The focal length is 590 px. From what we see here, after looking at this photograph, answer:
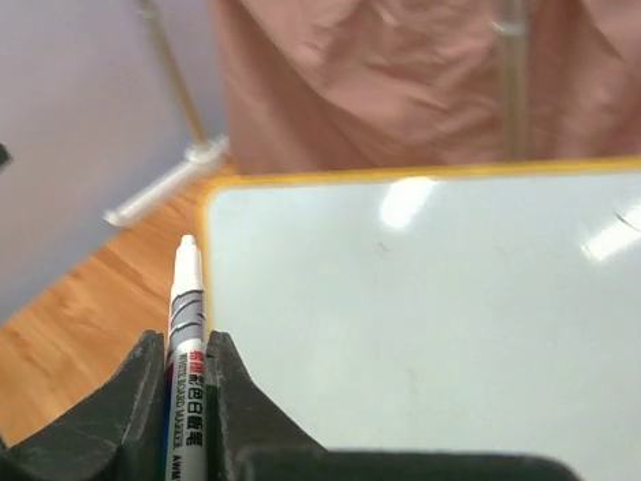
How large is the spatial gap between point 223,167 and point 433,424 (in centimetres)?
60.7

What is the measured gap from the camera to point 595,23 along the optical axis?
1.497 feet

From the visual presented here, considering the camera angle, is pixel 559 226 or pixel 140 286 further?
pixel 140 286

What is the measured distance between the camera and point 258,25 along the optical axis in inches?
21.28

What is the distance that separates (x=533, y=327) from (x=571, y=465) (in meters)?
0.085

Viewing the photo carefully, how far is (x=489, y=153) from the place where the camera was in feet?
1.887

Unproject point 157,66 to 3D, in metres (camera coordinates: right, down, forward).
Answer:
(-0.246, -0.263, 0.868)

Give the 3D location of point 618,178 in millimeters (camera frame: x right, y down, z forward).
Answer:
(154, -32, 344)

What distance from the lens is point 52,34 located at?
73.9 cm

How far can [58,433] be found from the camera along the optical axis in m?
0.076

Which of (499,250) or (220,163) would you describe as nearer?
(499,250)

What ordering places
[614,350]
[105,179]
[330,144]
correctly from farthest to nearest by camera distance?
[105,179], [330,144], [614,350]

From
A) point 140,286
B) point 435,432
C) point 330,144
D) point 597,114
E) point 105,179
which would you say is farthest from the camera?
point 105,179

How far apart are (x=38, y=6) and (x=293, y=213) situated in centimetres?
54.1

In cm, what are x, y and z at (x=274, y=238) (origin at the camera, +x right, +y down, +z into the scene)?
(-3.4, -0.1, 41.4)

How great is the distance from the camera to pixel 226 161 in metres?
0.920

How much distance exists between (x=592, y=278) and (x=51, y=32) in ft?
2.290

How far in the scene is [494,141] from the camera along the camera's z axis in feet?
1.852

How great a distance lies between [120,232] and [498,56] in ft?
1.872

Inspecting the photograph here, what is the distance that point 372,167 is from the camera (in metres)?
0.635

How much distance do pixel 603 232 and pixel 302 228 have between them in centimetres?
17.3

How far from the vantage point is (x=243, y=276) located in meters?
0.426

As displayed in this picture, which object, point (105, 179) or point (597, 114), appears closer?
point (597, 114)
